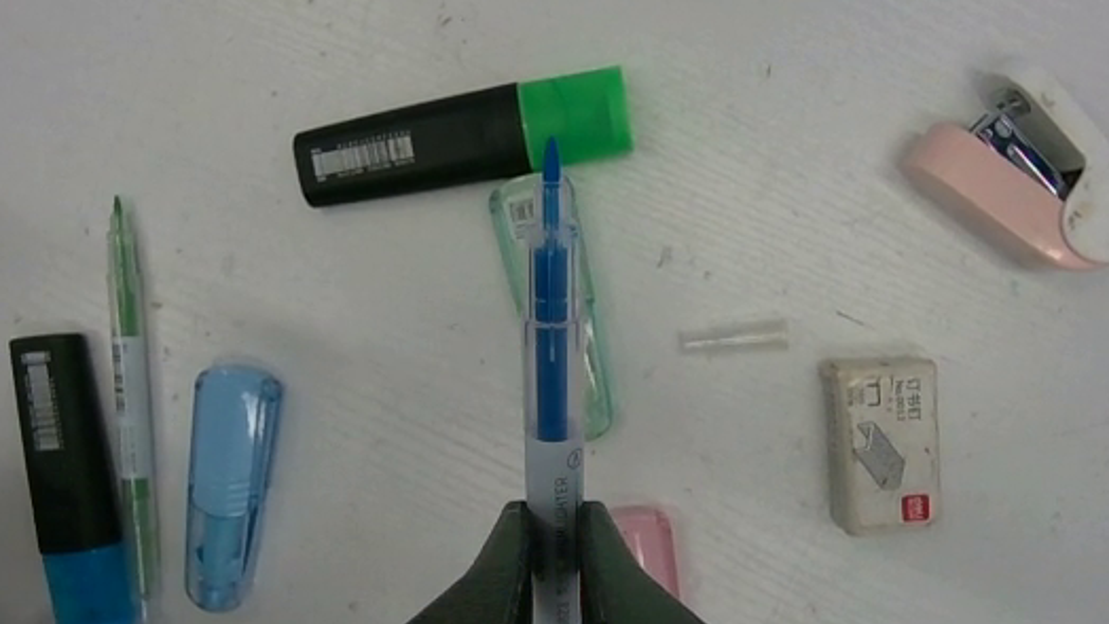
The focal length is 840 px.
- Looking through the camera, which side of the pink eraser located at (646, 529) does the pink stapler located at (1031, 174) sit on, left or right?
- Right
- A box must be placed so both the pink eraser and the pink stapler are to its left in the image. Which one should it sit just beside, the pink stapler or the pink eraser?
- The pink stapler
